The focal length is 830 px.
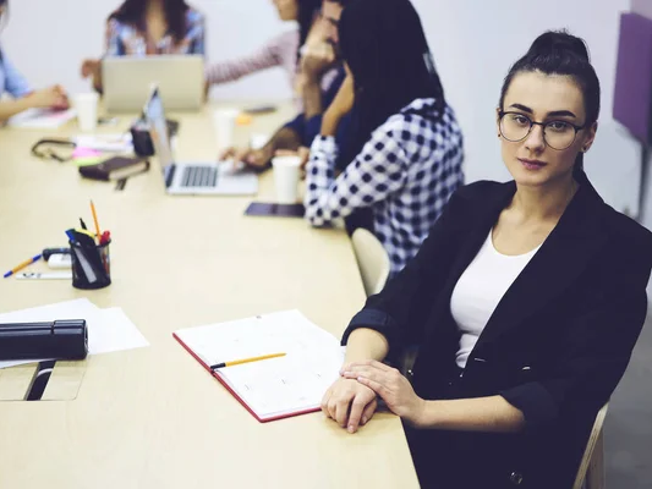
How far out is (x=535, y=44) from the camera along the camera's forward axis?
1575mm

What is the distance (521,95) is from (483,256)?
12.5 inches

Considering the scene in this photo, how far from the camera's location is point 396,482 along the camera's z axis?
3.78ft

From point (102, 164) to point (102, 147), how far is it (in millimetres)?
340

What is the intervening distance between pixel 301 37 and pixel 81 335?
90.9 inches

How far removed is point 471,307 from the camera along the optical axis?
1586mm

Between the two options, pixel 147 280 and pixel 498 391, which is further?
pixel 147 280

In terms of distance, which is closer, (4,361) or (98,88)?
(4,361)

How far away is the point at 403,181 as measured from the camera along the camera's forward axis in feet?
7.00

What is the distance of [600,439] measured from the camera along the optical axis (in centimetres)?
141

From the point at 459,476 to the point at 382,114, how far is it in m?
1.05

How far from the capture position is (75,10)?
518 cm

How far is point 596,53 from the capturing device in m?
3.68

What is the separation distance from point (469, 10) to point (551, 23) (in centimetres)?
80

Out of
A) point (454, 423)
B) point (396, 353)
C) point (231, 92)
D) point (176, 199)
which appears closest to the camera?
point (454, 423)

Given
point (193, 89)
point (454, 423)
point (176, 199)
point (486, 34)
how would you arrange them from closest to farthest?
point (454, 423)
point (176, 199)
point (193, 89)
point (486, 34)

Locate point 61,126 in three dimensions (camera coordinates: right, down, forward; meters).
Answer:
(-1.07, -0.48, 3.33)

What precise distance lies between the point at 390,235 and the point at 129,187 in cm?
87

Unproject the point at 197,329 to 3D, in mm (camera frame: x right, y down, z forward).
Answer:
(-251, 166, 1614)

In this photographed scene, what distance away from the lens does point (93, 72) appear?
12.1 feet

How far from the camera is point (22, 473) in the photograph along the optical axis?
46.0 inches

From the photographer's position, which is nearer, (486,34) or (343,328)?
(343,328)

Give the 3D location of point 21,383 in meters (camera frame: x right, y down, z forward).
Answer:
(-0.52, 0.24, 1.42)
